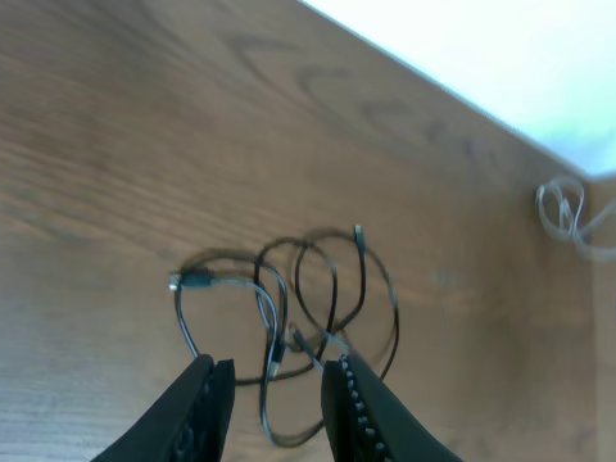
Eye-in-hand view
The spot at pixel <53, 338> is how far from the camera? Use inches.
12.8 in

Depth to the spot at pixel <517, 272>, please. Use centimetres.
75.9 cm

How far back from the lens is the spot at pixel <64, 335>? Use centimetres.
33.0 cm

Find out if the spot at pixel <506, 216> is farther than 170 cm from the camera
no

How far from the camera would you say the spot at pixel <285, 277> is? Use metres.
0.466 m

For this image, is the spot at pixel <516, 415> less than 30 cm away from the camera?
no

